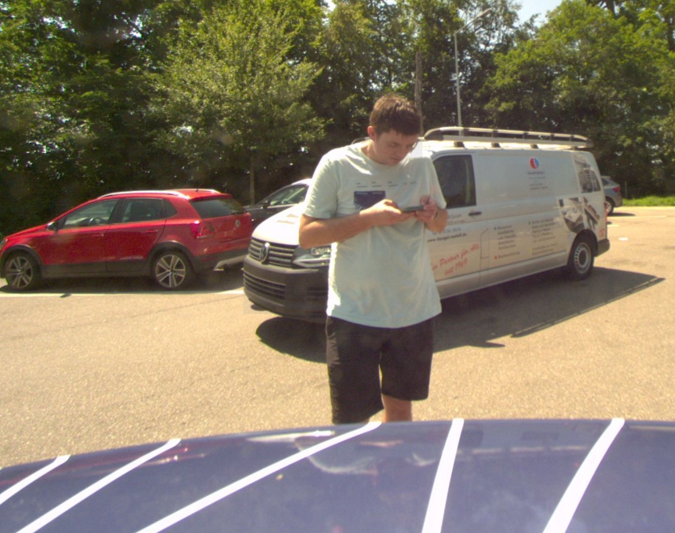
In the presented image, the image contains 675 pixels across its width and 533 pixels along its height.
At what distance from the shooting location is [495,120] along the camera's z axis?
24066 mm

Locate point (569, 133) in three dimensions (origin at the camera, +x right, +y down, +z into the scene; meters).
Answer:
(13.83, -7.72, 25.18)

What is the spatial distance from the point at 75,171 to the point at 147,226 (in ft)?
53.9

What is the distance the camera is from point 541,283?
6874 millimetres

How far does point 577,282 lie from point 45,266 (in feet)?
25.7

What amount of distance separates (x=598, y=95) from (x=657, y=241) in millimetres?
18181

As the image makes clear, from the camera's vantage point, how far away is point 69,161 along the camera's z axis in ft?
71.1

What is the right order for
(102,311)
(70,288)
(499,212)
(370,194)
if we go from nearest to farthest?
(370,194) < (499,212) < (102,311) < (70,288)

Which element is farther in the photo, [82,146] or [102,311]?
[82,146]

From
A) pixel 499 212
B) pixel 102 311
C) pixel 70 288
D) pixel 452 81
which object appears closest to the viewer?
pixel 499 212

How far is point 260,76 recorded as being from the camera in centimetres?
1761

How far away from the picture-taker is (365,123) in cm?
2300

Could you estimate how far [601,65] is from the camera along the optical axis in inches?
1002

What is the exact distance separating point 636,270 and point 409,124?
18399 millimetres

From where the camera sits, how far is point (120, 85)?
75.7 ft

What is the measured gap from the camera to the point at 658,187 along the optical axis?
29.2 m

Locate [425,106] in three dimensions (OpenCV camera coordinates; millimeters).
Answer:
(5278, -9447, 26928)

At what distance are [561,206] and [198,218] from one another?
17.7 feet

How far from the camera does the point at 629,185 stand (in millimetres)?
27873

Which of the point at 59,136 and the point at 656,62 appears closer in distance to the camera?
the point at 59,136

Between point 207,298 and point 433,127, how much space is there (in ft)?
69.1

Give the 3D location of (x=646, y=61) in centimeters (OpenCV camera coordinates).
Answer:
(1869, -1221, 2381)

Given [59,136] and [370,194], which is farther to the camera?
[59,136]
